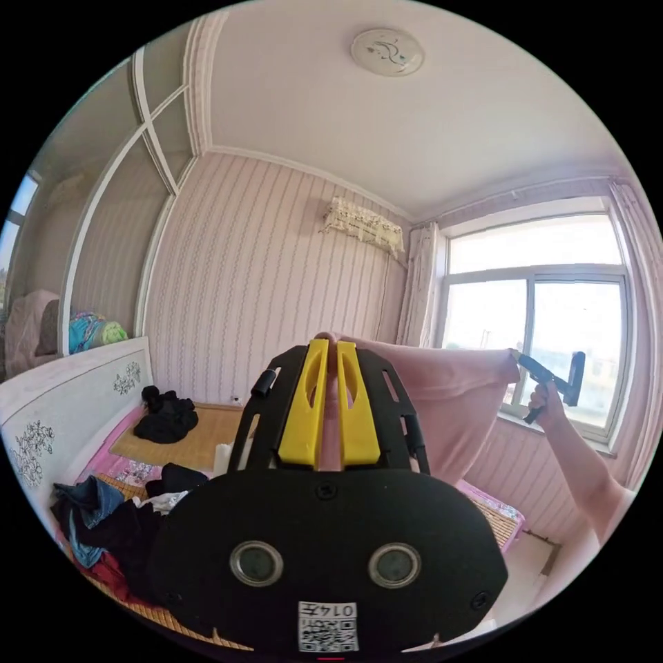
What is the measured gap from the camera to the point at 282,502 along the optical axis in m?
0.042

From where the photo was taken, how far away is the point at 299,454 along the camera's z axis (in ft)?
0.197

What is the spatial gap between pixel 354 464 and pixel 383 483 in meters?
0.015

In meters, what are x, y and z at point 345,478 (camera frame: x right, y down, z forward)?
(0.003, 0.041, 0.049)

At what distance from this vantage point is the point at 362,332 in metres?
2.196

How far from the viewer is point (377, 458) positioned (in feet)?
0.196

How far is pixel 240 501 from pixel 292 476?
18 millimetres

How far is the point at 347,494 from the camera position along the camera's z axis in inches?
1.76

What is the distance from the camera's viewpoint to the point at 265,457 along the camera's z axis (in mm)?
58

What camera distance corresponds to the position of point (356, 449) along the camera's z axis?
0.206 feet

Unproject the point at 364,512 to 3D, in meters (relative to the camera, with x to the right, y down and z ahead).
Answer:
(0.008, 0.048, 0.040)

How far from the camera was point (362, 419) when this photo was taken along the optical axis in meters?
0.073

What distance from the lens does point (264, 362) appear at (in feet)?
5.838

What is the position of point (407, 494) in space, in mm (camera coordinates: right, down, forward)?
(21, 45, 43)
